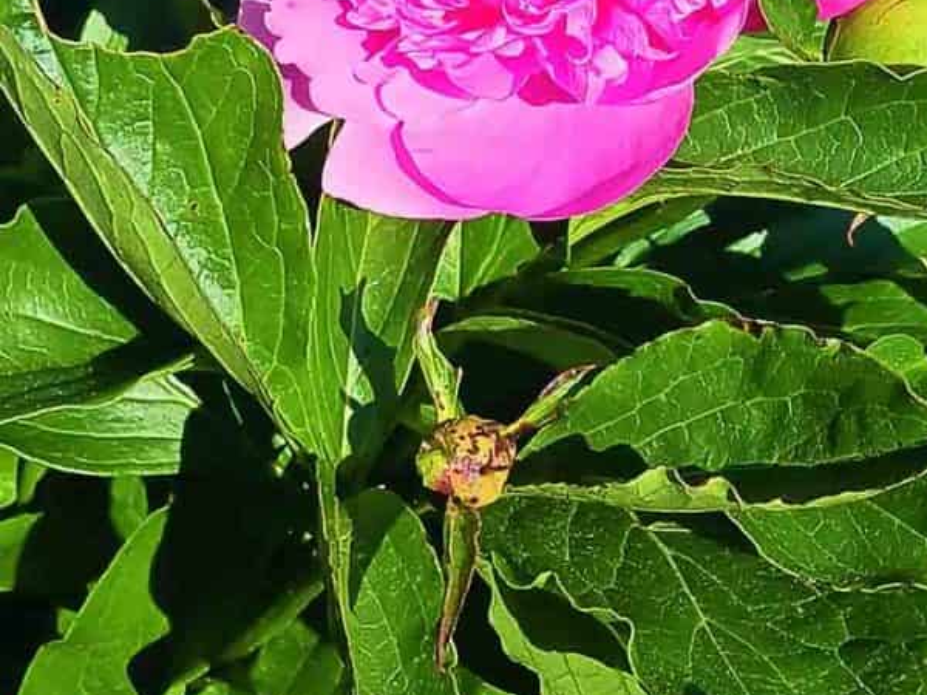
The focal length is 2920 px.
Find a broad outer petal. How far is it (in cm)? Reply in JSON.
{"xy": [518, 153], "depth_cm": 50.8}
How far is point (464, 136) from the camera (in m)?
0.512
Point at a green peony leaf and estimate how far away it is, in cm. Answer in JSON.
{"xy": [926, 144], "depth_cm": 49.8}
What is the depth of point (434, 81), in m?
0.516
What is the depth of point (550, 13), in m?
0.506
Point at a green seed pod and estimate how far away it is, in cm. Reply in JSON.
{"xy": [918, 30], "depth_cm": 52.7}
